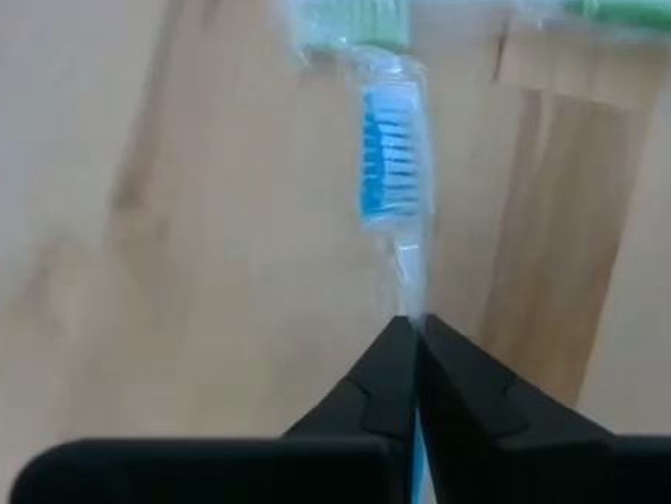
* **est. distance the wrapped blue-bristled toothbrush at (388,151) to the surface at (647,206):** 6 centimetres.
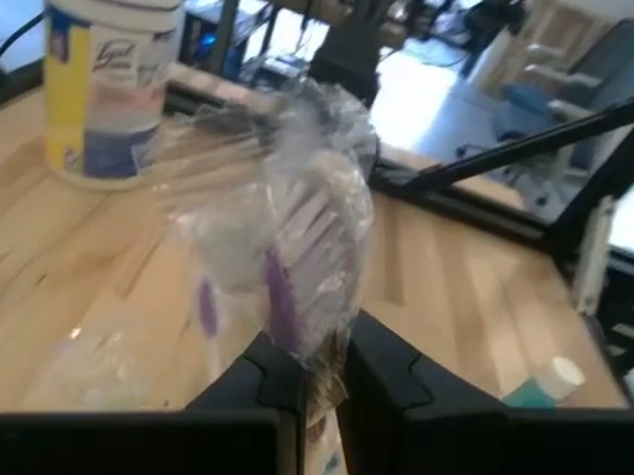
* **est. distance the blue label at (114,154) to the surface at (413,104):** 351 centimetres.
